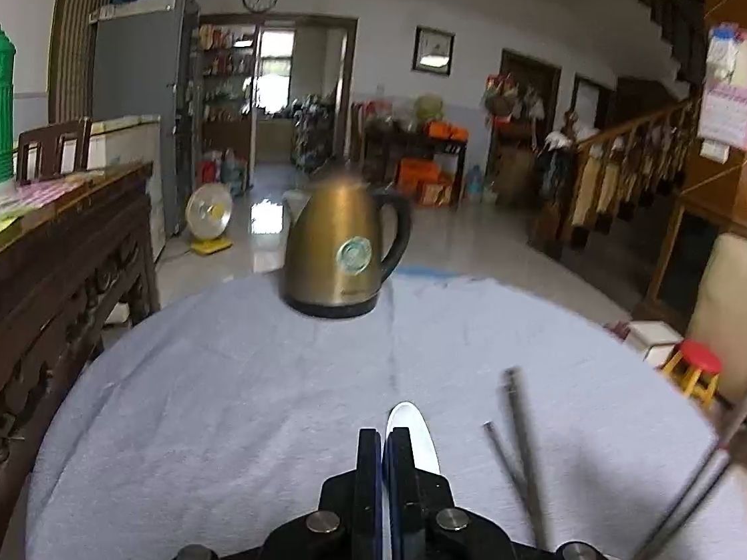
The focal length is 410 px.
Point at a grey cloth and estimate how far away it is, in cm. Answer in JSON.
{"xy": [208, 429], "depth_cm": 39.4}
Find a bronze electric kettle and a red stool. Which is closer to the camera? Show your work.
Bronze electric kettle: pixel (334, 275), depth ≈ 58.7 cm
Red stool: pixel (690, 353), depth ≈ 148.0 cm
Depths: 58.7 < 148.0
Closer to the camera: bronze electric kettle
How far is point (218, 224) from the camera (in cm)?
240.1
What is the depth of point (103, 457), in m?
0.331
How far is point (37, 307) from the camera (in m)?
0.342
